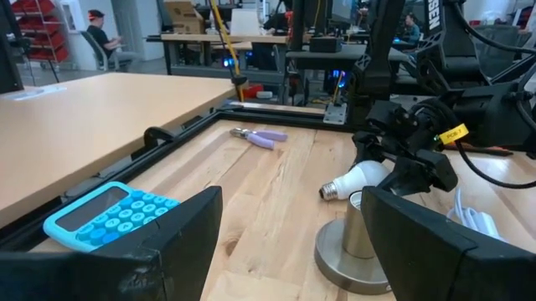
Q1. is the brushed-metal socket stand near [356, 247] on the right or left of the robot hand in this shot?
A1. right

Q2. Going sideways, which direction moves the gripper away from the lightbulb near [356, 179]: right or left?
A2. left

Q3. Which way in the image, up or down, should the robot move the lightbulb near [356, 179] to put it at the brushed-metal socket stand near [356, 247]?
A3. down

